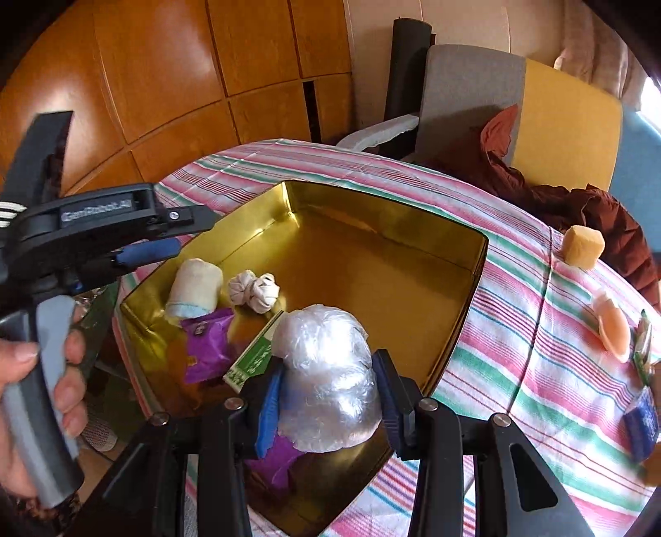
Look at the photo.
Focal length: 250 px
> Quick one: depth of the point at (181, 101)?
Looking through the camera, the point at (181, 101) is about 21.5 inches away.
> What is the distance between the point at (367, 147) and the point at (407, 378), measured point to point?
The straight-line distance between the point at (367, 147) and the point at (407, 378) is 27.2 inches.
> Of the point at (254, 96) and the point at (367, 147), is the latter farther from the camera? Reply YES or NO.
NO
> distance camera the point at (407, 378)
In this image, the depth of the point at (407, 378) is roughly 3.7 inches.
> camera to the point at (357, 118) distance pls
The z-distance from the camera to the point at (357, 118) is 47.6 inches.
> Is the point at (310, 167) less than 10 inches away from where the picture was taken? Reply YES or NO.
NO
